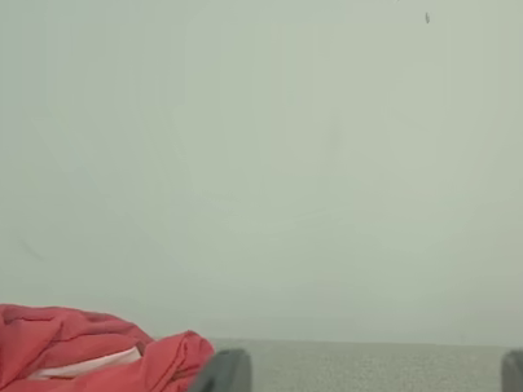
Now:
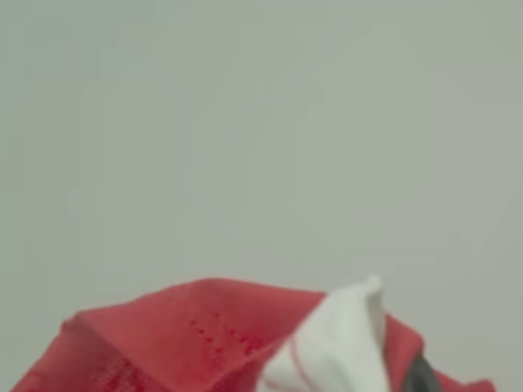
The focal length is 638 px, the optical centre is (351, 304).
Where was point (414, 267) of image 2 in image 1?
out of view
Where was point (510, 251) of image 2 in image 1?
out of view
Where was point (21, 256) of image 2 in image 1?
out of view
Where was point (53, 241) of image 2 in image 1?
out of view
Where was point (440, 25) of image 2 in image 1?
out of view
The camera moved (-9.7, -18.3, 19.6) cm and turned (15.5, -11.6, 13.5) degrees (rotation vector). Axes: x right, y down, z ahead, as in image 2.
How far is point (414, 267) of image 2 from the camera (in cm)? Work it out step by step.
In image 1: out of view, so can't triangulate
Estimated depth: about 42.0 cm
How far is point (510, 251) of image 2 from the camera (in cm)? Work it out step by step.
In image 1: out of view, so can't triangulate
Estimated depth: about 41.0 cm
